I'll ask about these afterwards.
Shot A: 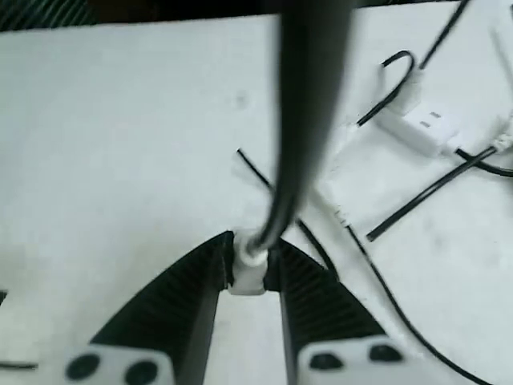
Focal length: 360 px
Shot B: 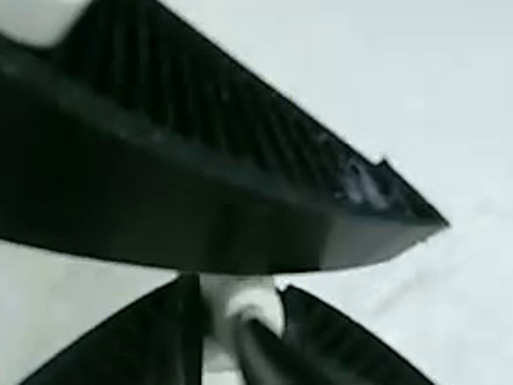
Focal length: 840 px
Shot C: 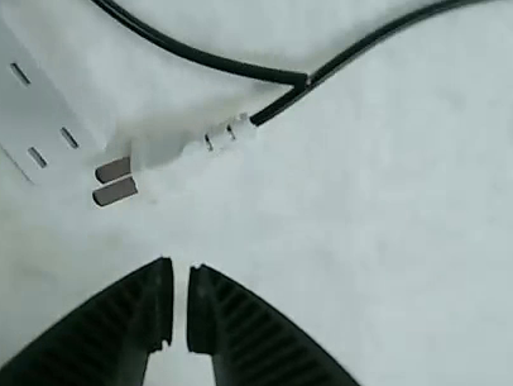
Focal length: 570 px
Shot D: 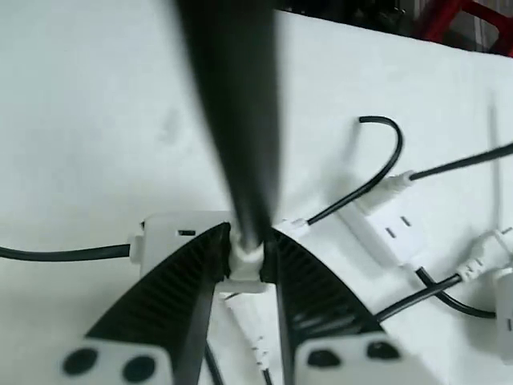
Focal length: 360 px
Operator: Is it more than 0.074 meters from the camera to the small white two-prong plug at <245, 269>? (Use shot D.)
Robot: yes
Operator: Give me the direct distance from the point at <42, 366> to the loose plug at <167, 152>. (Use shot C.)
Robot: The direct distance between the point at <42, 366> and the loose plug at <167, 152> works out to 0.102 meters.
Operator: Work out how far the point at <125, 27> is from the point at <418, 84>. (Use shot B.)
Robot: A straight line from the point at <125, 27> to the point at <418, 84> would be 0.267 meters long.
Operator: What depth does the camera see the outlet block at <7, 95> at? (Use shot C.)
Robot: The outlet block at <7, 95> lies at roughly 0.152 meters from the camera.
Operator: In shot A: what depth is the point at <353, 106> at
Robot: The depth of the point at <353, 106> is 0.302 meters.
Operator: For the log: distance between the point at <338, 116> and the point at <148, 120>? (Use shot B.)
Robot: Going straight from the point at <338, 116> to the point at <148, 120> covers 0.247 meters.
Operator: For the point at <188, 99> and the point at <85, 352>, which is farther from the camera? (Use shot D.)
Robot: For the point at <188, 99> versus the point at <85, 352>, the deeper object is the point at <188, 99>.
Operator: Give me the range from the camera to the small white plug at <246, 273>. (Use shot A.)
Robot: From the lens, the small white plug at <246, 273> is about 0.125 meters away.
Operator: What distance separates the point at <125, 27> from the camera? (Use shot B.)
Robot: The camera sees the point at <125, 27> at a depth of 0.085 meters.
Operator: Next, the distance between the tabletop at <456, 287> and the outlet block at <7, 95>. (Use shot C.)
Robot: The direct distance between the tabletop at <456, 287> and the outlet block at <7, 95> works out to 0.171 meters.
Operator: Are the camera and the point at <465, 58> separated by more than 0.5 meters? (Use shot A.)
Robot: no
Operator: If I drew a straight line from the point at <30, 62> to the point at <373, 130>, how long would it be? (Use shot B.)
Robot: Taking depth into account, the point at <30, 62> and the point at <373, 130> are 0.256 meters apart.
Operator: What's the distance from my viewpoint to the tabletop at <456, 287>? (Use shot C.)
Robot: The tabletop at <456, 287> lies at roughly 0.223 meters from the camera.
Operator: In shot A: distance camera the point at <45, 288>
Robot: The z-distance from the camera to the point at <45, 288> is 0.267 meters.
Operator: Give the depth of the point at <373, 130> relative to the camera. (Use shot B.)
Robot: Measured from the camera, the point at <373, 130> is 0.319 meters away.
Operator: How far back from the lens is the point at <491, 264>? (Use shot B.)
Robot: By my estimate, the point at <491, 264> is 0.282 meters from the camera.
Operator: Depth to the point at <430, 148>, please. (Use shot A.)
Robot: The depth at the point at <430, 148> is 0.265 meters.
